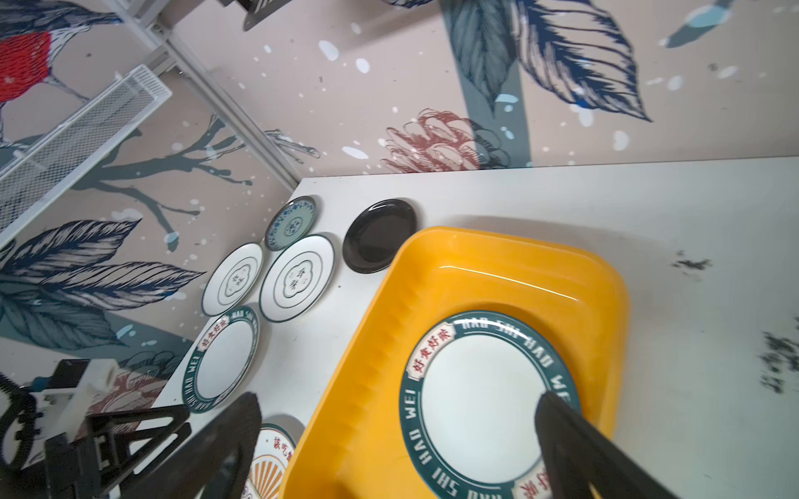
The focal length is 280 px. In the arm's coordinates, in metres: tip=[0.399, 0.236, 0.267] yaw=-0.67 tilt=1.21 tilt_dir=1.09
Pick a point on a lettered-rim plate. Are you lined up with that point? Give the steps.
Lettered-rim plate: pixel (445, 480)
Where the gripper would land if lowered straight down: (510, 467)
Offset right in the picture: about -0.062 m
Offset up in the picture: about -0.008 m
Picture right, in the arm's axes = (cos(yaw), sin(yaw)) = (cos(-0.67), sin(-0.67)) = (0.784, -0.621)
Picture up, in the arm's axes = (-sin(yaw), cos(yaw)) = (0.621, 0.784)
Move = offset right * picture right + offset up * picture up = -0.062 * (0.784, -0.621) + (-0.008) * (0.621, 0.784) = (-0.054, 0.032) m
Goal = tip + move = (0.399, 0.236) + (-0.054, 0.032) = (0.345, 0.268) m
Distance to move = sqrt((-0.054)^2 + 0.032^2) = 0.063 m
Lined up (within 0.02 m)? 0.063 >= 0.02, so no
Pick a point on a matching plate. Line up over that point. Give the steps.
Matching plate: pixel (484, 366)
Where the gripper would land if lowered straight down: (510, 467)
Offset right in the picture: about -0.007 m
Offset up in the picture: about 0.083 m
Picture right, in the arm's axes = (cos(yaw), sin(yaw)) = (cos(-0.67), sin(-0.67)) = (0.784, -0.621)
Picture up, in the arm's axes = (-sin(yaw), cos(yaw)) = (0.621, 0.784)
Move = offset right * picture right + offset up * picture up = -0.007 * (0.784, -0.621) + 0.083 * (0.621, 0.784) = (0.046, 0.069) m
Goal = tip + move = (0.399, 0.236) + (0.046, 0.069) = (0.445, 0.305) m
Distance to move = sqrt(0.046^2 + 0.069^2) = 0.083 m
Lined up before the move (within 0.02 m)? 0.083 >= 0.02, so no
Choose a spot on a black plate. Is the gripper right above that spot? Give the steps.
Black plate: pixel (384, 226)
Where the gripper would land if lowered straight down: (510, 467)
Offset right in the picture: about -0.145 m
Offset up in the picture: about 0.344 m
Picture right, in the arm's axes = (cos(yaw), sin(yaw)) = (cos(-0.67), sin(-0.67)) = (0.784, -0.621)
Picture up, in the arm's axes = (-sin(yaw), cos(yaw)) = (0.621, 0.784)
Move = offset right * picture right + offset up * picture up = -0.145 * (0.784, -0.621) + 0.344 * (0.621, 0.784) = (0.100, 0.360) m
Goal = tip + move = (0.399, 0.236) + (0.100, 0.360) = (0.499, 0.596) m
Distance to move = sqrt(0.100^2 + 0.360^2) = 0.374 m
Lined up (within 0.02 m)? 0.374 >= 0.02, so no
